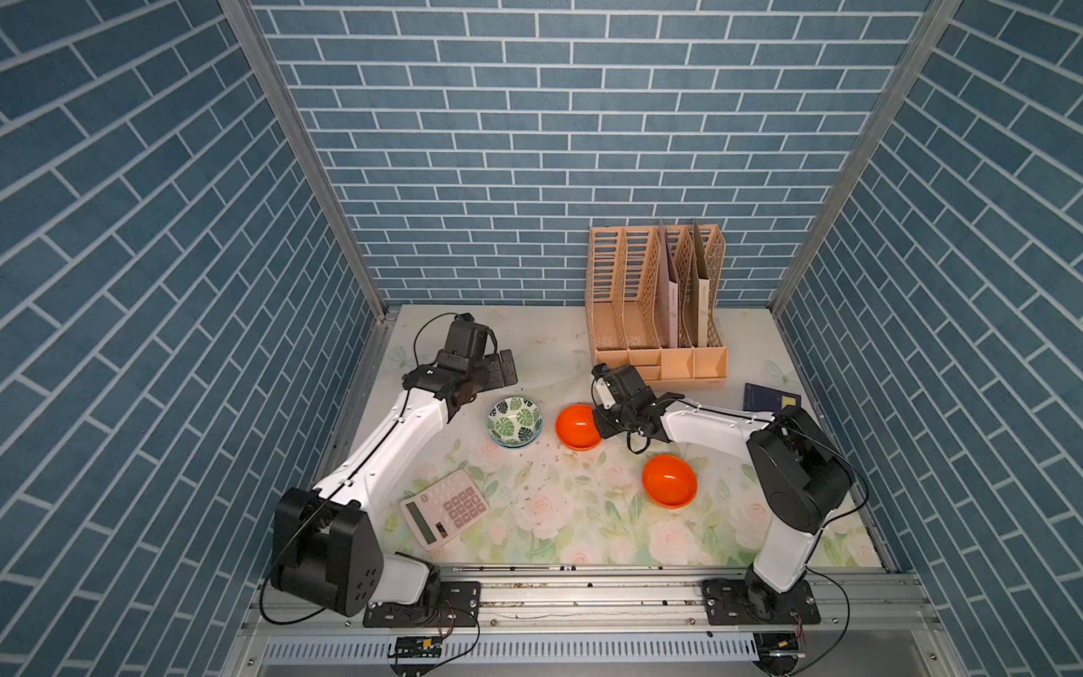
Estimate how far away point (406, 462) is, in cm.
51.2
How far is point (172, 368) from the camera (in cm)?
59.1
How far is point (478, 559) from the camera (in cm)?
80.3
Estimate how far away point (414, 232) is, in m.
1.07
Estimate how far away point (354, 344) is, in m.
1.14
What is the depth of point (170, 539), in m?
0.59
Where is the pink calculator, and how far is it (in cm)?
(436, 512), 83.9 cm
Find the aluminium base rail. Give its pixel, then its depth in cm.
(289, 635), 73.4 cm
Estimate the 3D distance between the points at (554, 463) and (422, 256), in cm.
64.9
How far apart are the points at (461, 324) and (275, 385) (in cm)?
45.4
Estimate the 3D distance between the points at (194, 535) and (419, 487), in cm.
36.3
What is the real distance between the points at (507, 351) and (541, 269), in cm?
44.5
